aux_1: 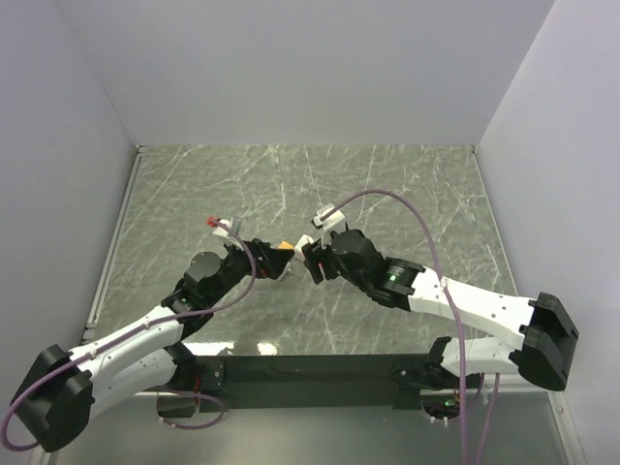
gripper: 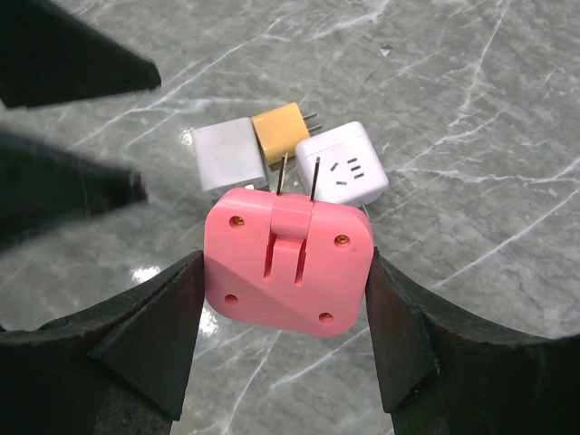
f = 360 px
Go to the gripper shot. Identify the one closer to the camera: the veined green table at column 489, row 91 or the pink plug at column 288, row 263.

the pink plug

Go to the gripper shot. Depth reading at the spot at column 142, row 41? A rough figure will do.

14 inches

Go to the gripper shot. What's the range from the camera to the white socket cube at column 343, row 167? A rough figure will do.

10 inches

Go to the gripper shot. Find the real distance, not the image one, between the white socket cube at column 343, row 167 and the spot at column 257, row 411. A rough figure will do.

8 inches

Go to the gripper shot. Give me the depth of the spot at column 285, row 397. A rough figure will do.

11 inches

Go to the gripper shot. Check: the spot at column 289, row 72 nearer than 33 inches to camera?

yes

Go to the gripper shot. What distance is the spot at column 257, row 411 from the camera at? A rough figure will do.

11 inches

